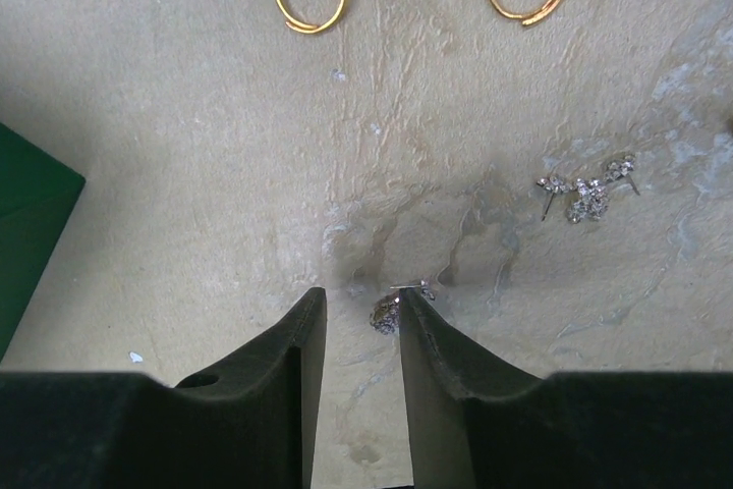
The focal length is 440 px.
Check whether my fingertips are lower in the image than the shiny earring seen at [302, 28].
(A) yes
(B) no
A
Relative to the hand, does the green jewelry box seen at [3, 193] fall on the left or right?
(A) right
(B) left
B
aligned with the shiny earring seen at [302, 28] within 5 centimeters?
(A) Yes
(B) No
B
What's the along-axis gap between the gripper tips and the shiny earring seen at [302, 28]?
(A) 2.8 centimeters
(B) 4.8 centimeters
B
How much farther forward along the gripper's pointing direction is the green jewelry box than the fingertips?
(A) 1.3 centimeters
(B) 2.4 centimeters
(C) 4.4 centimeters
A
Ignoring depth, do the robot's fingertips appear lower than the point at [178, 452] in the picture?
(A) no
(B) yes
A
